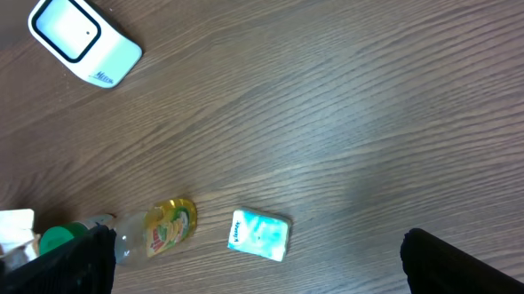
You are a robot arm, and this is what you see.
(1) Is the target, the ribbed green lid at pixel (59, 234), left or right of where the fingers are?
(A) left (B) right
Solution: (A)
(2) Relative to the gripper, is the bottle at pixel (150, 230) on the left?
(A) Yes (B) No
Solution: (A)
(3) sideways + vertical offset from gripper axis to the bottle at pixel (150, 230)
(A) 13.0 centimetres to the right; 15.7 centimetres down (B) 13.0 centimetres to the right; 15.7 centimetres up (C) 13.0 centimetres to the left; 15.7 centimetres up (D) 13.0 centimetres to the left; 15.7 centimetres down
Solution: (D)
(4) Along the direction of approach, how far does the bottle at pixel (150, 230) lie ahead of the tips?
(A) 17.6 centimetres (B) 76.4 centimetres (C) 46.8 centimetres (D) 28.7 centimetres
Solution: (A)
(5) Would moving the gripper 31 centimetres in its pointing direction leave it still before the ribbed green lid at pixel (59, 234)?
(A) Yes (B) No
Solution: (B)
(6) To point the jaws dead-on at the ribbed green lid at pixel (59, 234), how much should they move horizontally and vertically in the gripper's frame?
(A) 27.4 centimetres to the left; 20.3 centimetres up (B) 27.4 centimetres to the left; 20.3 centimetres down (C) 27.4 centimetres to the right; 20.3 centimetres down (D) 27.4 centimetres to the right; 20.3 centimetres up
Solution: (B)
